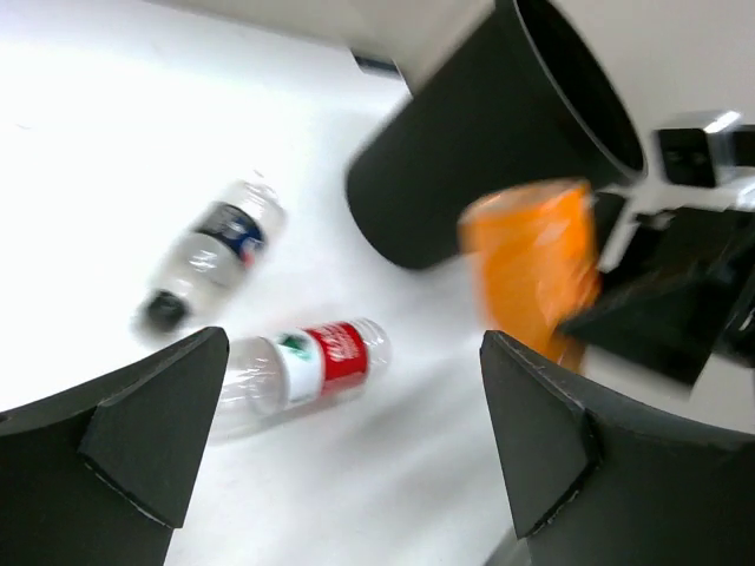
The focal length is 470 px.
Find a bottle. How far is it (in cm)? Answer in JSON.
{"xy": [205, 268], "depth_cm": 37.1}
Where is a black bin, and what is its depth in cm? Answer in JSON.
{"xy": [523, 106], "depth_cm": 39.3}
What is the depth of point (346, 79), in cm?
67.4
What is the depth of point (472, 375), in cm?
59.7
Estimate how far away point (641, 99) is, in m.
0.62
